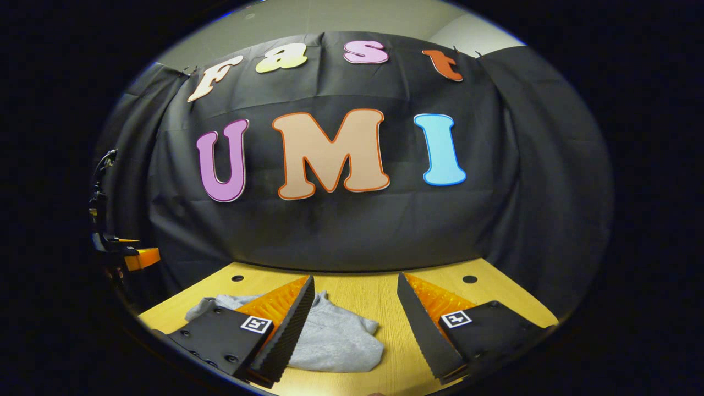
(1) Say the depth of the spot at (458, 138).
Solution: I'd estimate 545 millimetres.
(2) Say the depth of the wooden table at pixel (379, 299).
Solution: I'd estimate 437 millimetres.
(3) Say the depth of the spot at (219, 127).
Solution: I'd estimate 472 millimetres.
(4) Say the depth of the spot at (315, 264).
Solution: I'd estimate 559 millimetres.
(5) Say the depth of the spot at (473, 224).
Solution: I'd estimate 517 millimetres.
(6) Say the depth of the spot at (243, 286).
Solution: I'd estimate 491 millimetres.
